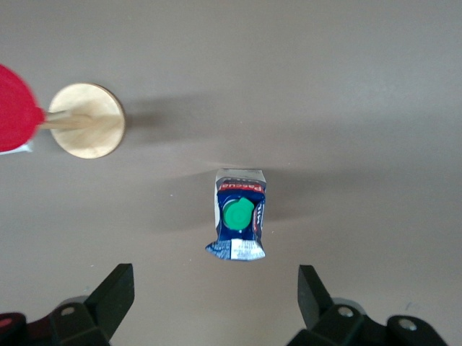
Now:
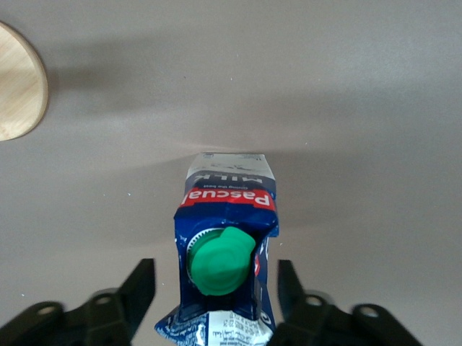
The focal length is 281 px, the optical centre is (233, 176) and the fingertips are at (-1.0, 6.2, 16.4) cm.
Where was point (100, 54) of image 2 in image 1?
[159, 106]
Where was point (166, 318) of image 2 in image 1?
[211, 243]
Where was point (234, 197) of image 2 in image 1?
[244, 186]
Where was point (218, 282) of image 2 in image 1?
[237, 223]
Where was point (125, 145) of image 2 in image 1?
[171, 162]
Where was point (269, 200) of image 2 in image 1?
[261, 188]
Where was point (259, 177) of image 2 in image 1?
[257, 180]
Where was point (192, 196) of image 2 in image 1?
[224, 186]
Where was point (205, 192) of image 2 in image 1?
[230, 184]
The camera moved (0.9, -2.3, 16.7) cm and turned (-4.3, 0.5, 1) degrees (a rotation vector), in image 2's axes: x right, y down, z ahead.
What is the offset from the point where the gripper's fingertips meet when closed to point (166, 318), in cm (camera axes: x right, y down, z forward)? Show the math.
Same point in image 1: (211, 243)
Lens distortion: small
With the camera's turn undone = (211, 243) rotated by (4.3, -0.5, -1) degrees = (210, 221)
Disparity in y = 221 - 318 = -97 px
Pixels from centre = 221 - 176 = 45 px
Depth = (focal length * move down - pixels from centre * move ahead) / disparity = (281 * (-2.3) - 45 * 16.7) / (-97) = (-646.3 - 751.5) / (-97) = -1397.8 / (-97) = 14.4 cm
Right of the camera = (x - centre x) * depth / focal length = (166 - 233) * 14.4 / 281 = -3.4 cm
Down from the camera = (y - centre y) * depth / focal length = (318 - 176) * 14.4 / 281 = 7.3 cm
From the fingertips = (right, down, depth) - fingertips = (-3.4, 7.3, 14.4) - (-1.0, 6.2, 16.4) = (-2.4, 1.1, -2.0) cm
Between the fingers? maybe
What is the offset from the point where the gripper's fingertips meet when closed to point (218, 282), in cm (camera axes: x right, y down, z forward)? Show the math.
Same point in image 1: (237, 223)
Lens distortion: small
With the camera's turn undone = (237, 223) rotated by (4.3, -0.5, -1) degrees = (235, 201)
Disparity in y = 201 - 282 = -81 px
Pixels from centre = 201 - 176 = 25 px
Depth = (focal length * move down - pixels from centre * move ahead) / disparity = (281 * (-2.3) - 25 * 16.7) / (-81) = (-646.3 - 417.5) / (-81) = -1063.8 / (-81) = 13.1 cm
Right of the camera = (x - centre x) * depth / focal length = (218 - 233) * 13.1 / 281 = -0.7 cm
Down from the camera = (y - centre y) * depth / focal length = (282 - 176) * 13.1 / 281 = 4.9 cm
From the fingertips = (right, down, depth) - fingertips = (-0.7, 4.9, 13.1) - (-1.0, 6.2, 16.4) = (0.3, -1.3, -3.3) cm
Between the fingers? maybe
